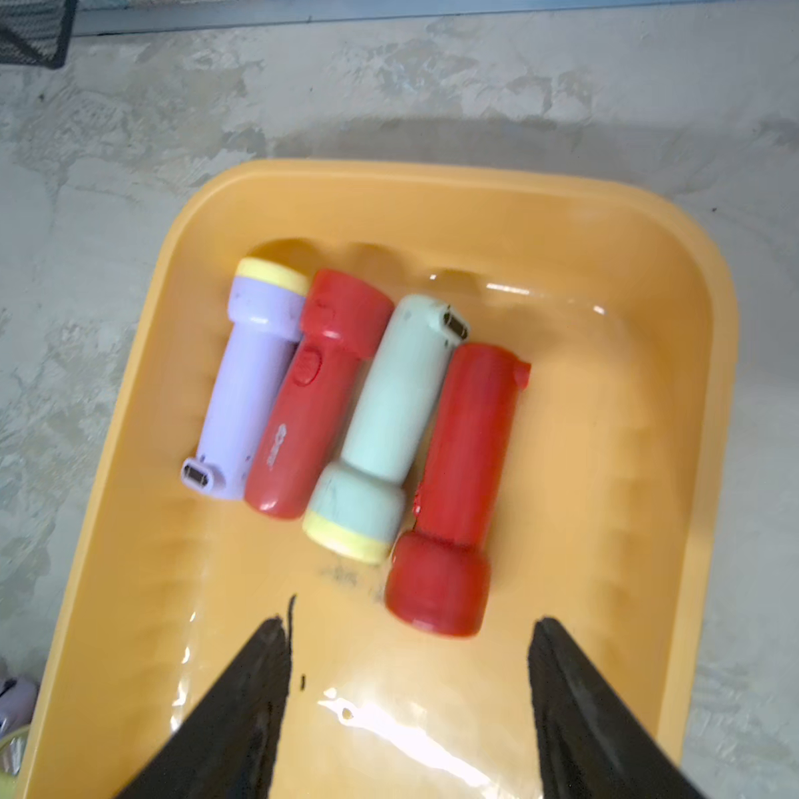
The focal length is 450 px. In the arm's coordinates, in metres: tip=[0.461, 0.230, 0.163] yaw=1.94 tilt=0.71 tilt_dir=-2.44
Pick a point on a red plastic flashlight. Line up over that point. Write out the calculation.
Red plastic flashlight: pixel (437, 586)
Spot straight below the gripper: (476, 572)
Offset right in the picture ≈ -0.016 m
Offset up in the picture ≈ -0.005 m
Picture right, in the arm's axes = (cos(yaw), sin(yaw)) = (cos(1.94), sin(1.94)) = (-0.361, 0.933)
Picture up, in the arm's axes = (-sin(yaw), cos(yaw)) = (-0.933, -0.361)
Move = offset right · picture right + offset up · picture up = -0.016 · (-0.361, 0.933) + (-0.005) · (-0.933, -0.361) = (0.010, -0.013) m
New position = tip + move = (0.461, 0.230) + (0.010, -0.013) = (0.471, 0.217) m
Distance to move = √(0.010² + (-0.013)²) = 0.016 m
Already lined up (within 0.02 m)? 0.016 < 0.02, so yes
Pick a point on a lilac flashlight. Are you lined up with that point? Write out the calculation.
Lilac flashlight: pixel (267, 289)
Spot straight below the gripper: (476, 572)
Offset right in the picture ≈ -0.107 m
Offset up in the picture ≈ 0.129 m
Picture right, in the arm's axes = (cos(yaw), sin(yaw)) = (cos(1.94), sin(1.94)) = (-0.361, 0.933)
Picture up, in the arm's axes = (-sin(yaw), cos(yaw)) = (-0.933, -0.361)
Move = offset right · picture right + offset up · picture up = -0.107 · (-0.361, 0.933) + 0.129 · (-0.933, -0.361) = (-0.082, -0.146) m
New position = tip + move = (0.461, 0.230) + (-0.082, -0.146) = (0.379, 0.084) m
Distance to move = √((-0.082)² + (-0.146)²) = 0.167 m
Lined up (within 0.02 m)? 0.167 ≥ 0.02, so no
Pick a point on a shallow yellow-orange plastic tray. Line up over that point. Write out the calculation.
Shallow yellow-orange plastic tray: pixel (578, 273)
Spot straight below the gripper: (476, 572)
Offset right in the picture ≈ 0.051 m
Offset up in the picture ≈ 0.128 m
Picture right, in the arm's axes = (cos(yaw), sin(yaw)) = (cos(1.94), sin(1.94)) = (-0.361, 0.933)
Picture up, in the arm's axes = (-sin(yaw), cos(yaw)) = (-0.933, -0.361)
Move = offset right · picture right + offset up · picture up = 0.051 · (-0.361, 0.933) + 0.128 · (-0.933, -0.361) = (-0.138, 0.001) m
New position = tip + move = (0.461, 0.230) + (-0.138, 0.001) = (0.323, 0.231) m
Distance to move = √((-0.138)² + 0.001²) = 0.138 m
Already lined up (within 0.02 m)? 0.138 ≥ 0.02, so no
